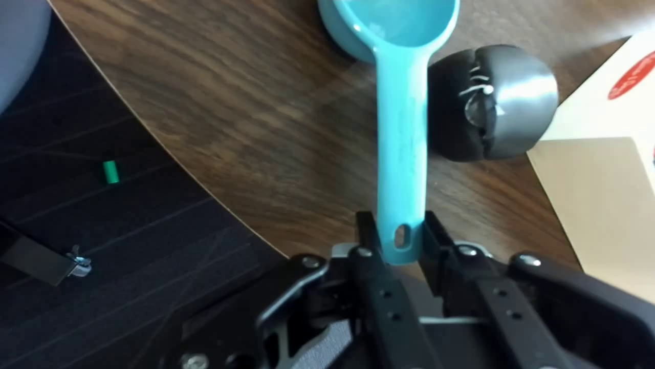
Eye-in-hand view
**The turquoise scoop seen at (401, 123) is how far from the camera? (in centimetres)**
14.7

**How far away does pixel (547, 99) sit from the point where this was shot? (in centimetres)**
16.9

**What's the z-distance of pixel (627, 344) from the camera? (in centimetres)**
9.4

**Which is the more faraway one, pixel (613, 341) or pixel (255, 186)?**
pixel (255, 186)

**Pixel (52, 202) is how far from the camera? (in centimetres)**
102.0

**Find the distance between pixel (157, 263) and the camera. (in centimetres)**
114.3

